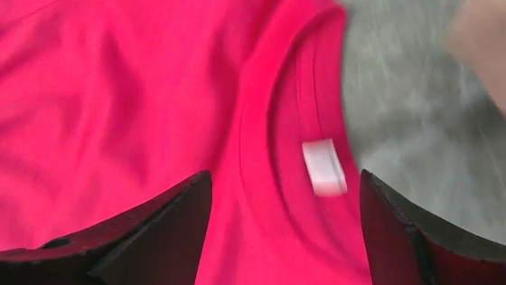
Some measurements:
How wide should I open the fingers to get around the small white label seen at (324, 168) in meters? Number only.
0.020
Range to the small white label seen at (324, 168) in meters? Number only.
0.219
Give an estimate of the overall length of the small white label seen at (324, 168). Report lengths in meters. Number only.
0.036
